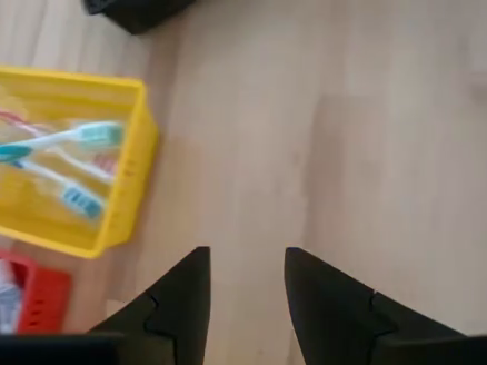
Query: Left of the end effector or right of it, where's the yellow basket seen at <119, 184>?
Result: left
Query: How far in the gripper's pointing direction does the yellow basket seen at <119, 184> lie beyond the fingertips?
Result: 4.4 in
